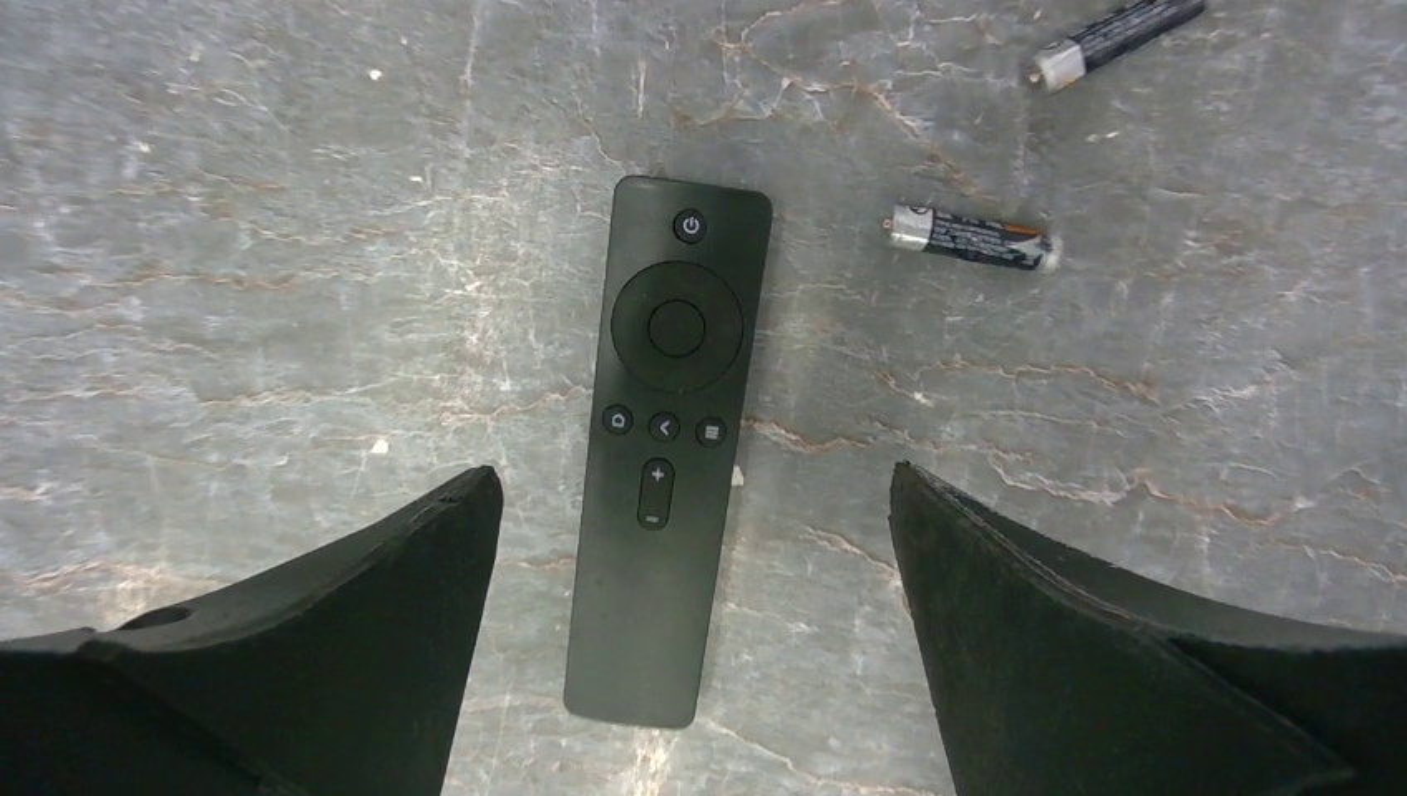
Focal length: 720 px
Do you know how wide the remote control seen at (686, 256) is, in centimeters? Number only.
3.7
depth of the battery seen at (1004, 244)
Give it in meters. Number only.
0.172
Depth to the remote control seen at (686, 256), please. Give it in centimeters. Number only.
17.1
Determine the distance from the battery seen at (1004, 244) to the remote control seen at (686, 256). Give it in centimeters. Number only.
7.7
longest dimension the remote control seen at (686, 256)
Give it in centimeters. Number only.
15.0
